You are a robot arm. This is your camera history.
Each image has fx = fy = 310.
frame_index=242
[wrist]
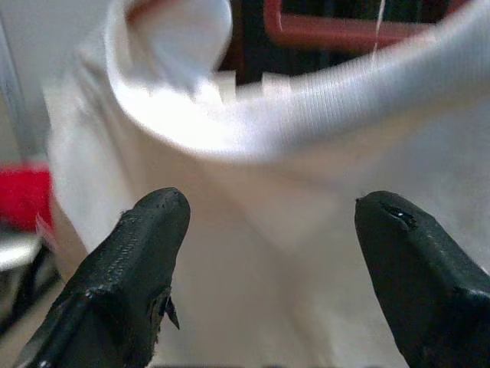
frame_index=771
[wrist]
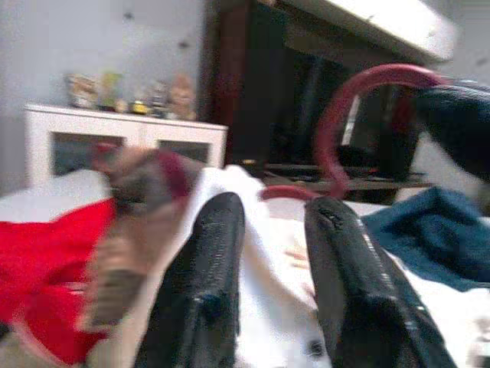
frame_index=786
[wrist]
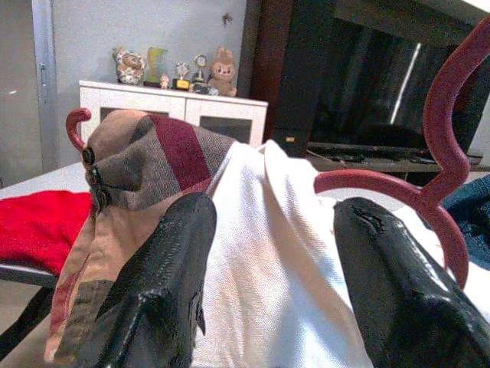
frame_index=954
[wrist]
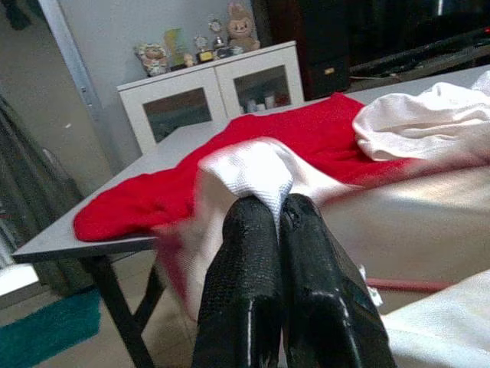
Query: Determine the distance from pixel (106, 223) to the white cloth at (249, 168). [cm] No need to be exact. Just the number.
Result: 41
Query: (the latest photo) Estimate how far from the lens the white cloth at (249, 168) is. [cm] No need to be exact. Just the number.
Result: 9
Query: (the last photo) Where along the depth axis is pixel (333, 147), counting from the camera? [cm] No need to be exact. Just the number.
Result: 52
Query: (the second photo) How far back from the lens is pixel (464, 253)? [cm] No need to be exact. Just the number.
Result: 57
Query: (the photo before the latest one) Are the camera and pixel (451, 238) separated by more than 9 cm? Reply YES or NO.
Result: YES
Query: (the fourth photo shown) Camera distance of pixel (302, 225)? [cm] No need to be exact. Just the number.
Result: 7
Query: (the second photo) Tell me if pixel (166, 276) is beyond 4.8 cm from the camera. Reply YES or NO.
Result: YES
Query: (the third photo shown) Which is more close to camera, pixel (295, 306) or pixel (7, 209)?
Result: pixel (295, 306)
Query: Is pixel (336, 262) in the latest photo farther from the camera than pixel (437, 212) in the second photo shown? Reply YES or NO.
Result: NO
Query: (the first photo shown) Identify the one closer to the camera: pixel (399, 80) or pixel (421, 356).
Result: pixel (421, 356)
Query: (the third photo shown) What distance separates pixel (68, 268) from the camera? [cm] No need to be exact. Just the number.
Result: 21
